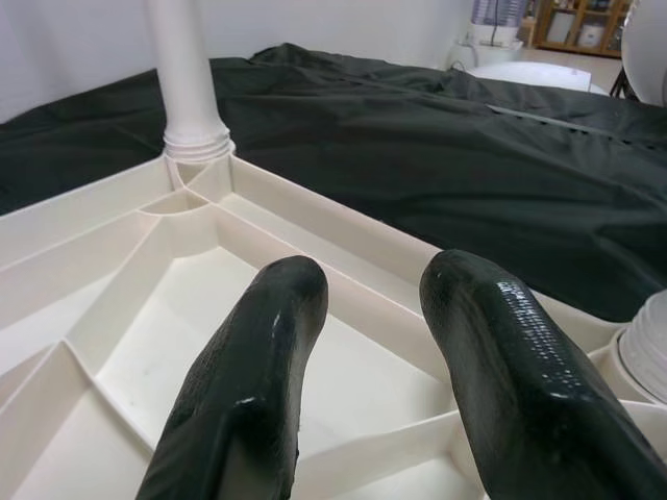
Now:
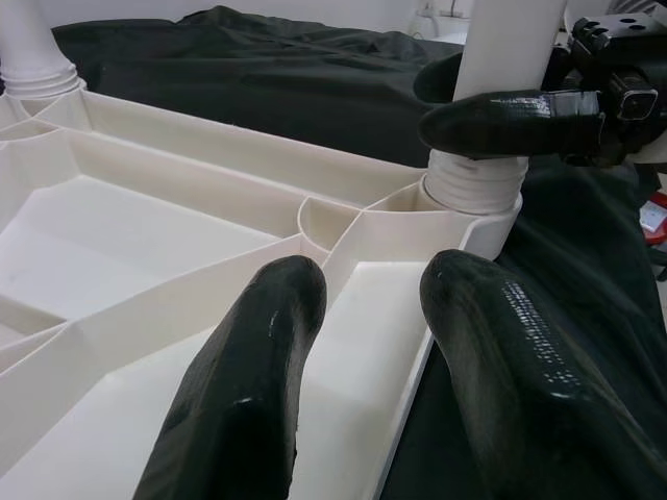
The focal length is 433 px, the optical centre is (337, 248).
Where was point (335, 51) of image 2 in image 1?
[403, 90]
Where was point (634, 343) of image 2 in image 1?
out of view
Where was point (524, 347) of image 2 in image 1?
on the gripper
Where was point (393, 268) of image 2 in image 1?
hidden
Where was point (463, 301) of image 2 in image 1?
on the gripper
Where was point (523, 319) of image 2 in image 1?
on the gripper
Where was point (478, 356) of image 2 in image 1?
on the gripper
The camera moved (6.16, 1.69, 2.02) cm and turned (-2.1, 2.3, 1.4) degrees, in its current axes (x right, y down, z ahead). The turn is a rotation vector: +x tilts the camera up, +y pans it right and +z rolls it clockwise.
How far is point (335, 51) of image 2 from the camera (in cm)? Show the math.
Match in image 1: (403, 90)
Lens distortion: small
With the camera's turn undone = (403, 90) rotated by (2.1, -2.3, -1.4) degrees = (382, 71)
Parallax in x = 382 - 335 = 47 px
Pixels from centre = 382 - 337 = 45 px
Depth = (focal length × move right - pixels from centre × move ahead) / parallax = (433 × 6.16 - 45 × 2.02) / 47 = (2667.28 - 90.9) / 47 = 2576.38 / 47 = 54.8 cm
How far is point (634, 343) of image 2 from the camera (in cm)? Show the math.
Match in image 1: out of view, so can't triangulate
Estimated depth ≈ 20.1 cm
